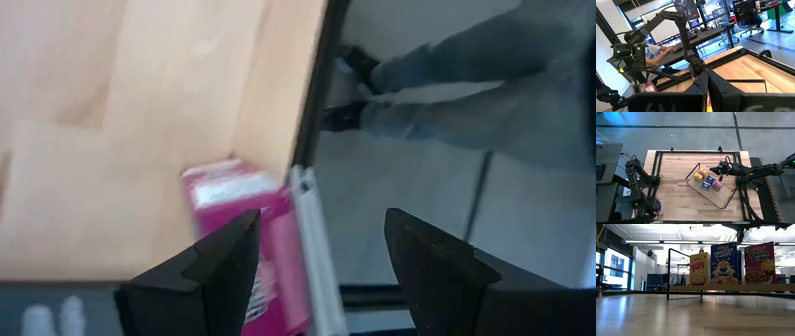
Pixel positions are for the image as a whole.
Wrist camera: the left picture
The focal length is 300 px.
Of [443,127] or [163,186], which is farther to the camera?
[443,127]

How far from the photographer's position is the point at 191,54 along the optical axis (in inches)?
8.96

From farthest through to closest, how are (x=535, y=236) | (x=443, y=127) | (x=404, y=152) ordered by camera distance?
(x=535, y=236), (x=404, y=152), (x=443, y=127)

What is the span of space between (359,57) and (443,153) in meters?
0.672

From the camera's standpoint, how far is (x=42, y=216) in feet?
0.668

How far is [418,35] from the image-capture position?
128.5 cm

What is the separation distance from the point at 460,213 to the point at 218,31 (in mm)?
1679

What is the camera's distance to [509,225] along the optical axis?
1798mm

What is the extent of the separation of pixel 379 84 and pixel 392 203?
0.570 m

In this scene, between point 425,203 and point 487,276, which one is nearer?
point 487,276

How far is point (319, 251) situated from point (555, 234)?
2.527 meters

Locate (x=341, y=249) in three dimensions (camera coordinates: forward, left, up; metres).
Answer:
(1.315, -0.180, -0.345)

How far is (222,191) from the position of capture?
0.141m

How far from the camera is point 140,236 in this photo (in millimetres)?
233

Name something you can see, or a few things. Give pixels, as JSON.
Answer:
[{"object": "sixth box", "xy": [231, 212]}]

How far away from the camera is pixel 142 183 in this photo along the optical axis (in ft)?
0.746

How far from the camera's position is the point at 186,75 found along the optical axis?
0.749 ft

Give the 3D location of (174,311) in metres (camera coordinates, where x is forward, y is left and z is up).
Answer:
(0.046, 0.019, -0.022)
